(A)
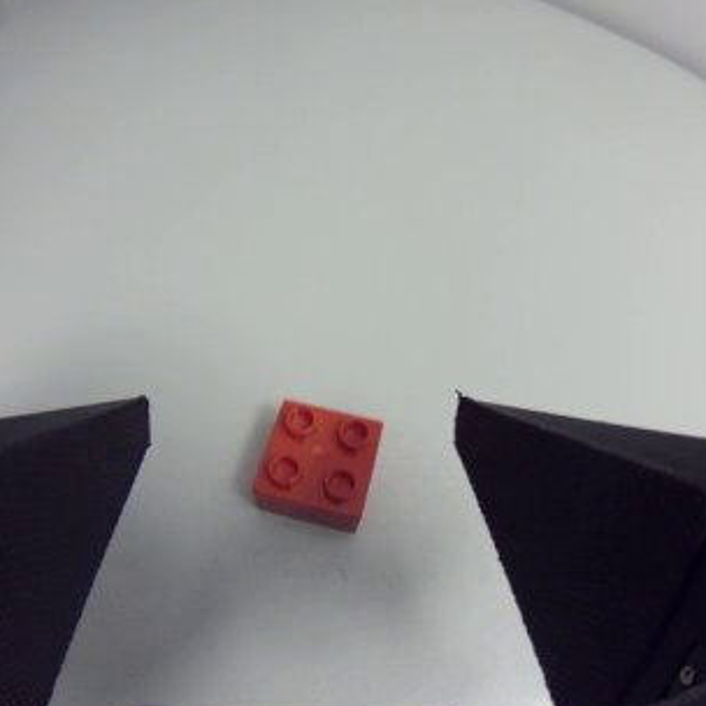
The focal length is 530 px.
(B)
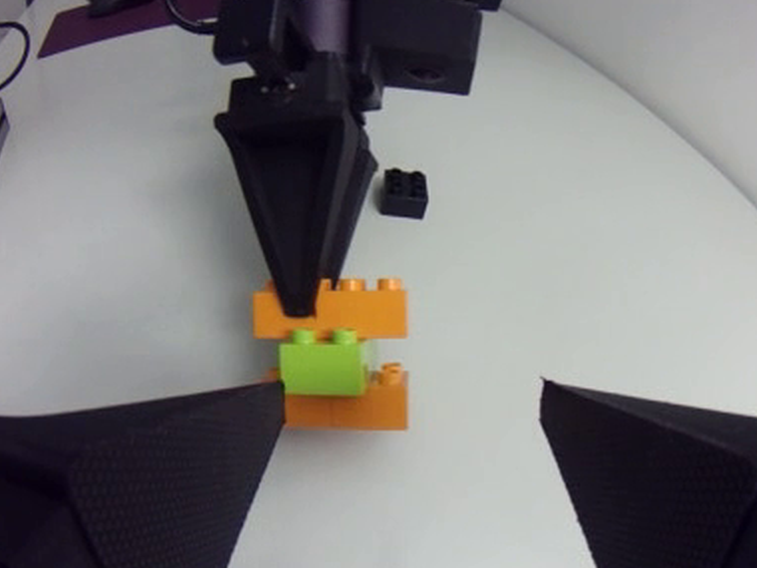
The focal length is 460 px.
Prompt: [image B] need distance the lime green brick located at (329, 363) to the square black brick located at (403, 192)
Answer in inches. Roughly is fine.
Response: 7 inches.

